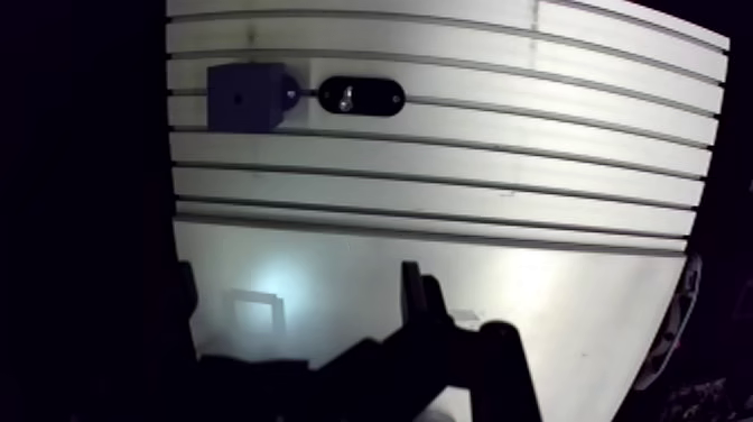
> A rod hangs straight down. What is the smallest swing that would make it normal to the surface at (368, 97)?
About 8°
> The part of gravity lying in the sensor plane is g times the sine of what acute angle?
About 19°
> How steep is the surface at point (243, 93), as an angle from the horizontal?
About 5°
